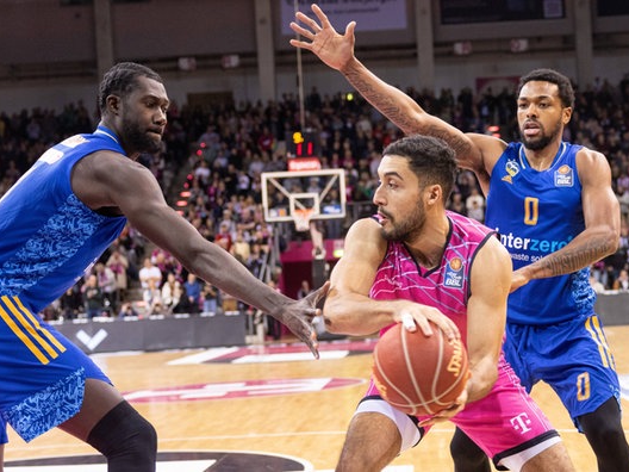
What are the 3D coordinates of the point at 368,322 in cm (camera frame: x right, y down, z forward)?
(20, 32, 364)

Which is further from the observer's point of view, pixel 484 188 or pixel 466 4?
pixel 466 4

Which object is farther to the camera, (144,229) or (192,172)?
(192,172)

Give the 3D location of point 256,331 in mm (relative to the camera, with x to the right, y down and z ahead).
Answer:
(-1267, 2104, 21352)

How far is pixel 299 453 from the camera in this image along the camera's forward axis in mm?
7735

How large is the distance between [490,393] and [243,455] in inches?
157

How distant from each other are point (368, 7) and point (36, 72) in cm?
1168

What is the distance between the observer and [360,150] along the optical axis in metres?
27.3

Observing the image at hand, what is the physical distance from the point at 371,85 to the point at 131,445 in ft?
8.29

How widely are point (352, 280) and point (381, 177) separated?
1.49 feet

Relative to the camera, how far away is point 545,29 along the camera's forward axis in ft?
103

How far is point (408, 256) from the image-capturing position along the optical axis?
162 inches

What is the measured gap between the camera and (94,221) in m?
3.80

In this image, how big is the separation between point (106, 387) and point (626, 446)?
2.39m

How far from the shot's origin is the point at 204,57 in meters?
33.1

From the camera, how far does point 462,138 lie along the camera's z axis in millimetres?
5323

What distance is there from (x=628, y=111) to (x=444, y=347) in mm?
27799

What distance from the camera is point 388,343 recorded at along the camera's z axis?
3.46 meters

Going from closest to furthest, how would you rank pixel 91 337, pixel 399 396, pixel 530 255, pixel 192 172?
pixel 399 396
pixel 530 255
pixel 91 337
pixel 192 172

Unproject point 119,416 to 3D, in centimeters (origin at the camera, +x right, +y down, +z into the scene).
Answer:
(-74, 69, 371)

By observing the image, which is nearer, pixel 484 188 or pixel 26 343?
pixel 26 343

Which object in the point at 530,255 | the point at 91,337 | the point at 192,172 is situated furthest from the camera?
the point at 192,172

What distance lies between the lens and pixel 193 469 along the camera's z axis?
7252 millimetres
